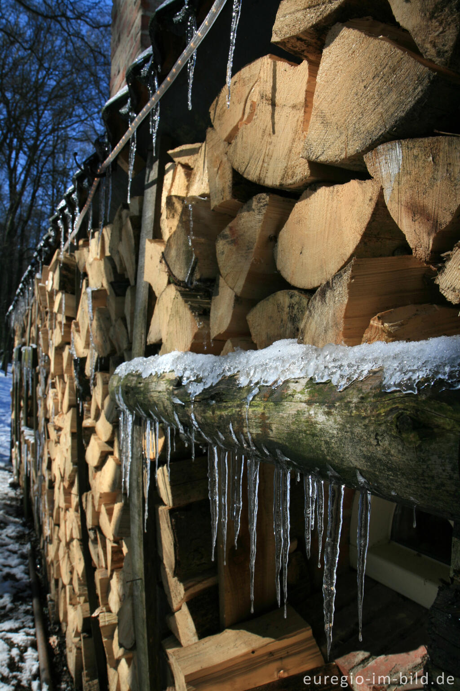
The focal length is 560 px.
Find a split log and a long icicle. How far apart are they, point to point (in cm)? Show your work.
Split log: at (363, 298), depth ≈ 67.4 cm
Long icicle: at (331, 555), depth ≈ 73.5 cm
Difference in the image plane ≈ 33.2 cm
Depth difference = 73.5 − 67.4 = 6.1 cm
Straight-line distance = √(difference in the image plane² + depth difference²) = √(33.2² + 6.1²) = 33.8 cm
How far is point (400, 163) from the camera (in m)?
0.62
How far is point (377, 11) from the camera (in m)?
0.67
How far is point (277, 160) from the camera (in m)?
0.80
